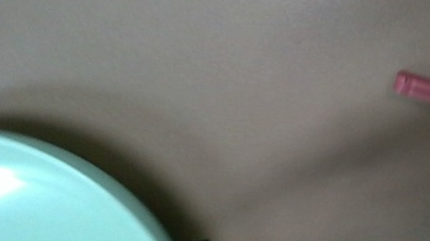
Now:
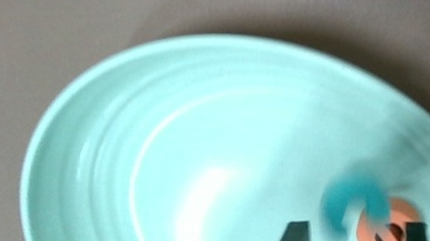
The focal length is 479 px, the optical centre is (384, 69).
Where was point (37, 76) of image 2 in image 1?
out of view
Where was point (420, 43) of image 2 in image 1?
[186, 188]
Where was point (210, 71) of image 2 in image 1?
[28, 155]
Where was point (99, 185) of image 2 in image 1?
out of view
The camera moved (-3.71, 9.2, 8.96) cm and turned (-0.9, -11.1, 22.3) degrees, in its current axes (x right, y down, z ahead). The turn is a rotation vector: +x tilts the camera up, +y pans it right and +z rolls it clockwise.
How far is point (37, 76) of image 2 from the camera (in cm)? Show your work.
In image 1: out of view, so can't triangulate
Depth ≈ 19.8 cm
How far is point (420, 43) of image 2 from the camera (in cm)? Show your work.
In image 1: (186, 188)
Lens distortion: small
Without the rotation = (186, 188) rotated by (0.9, 11.1, -22.3) degrees = (340, 220)
Parallax in y = 220 - 43 = 177 px
Pixels from centre = 220 - 69 = 151 px
Depth = (focal length × move down - pixels from centre × move ahead) / parallax = (479 × 9.2 - 151 × 8.96) / 177 = (4406.8 - 1352.96) / 177 = 3053.84 / 177 = 17.3 cm
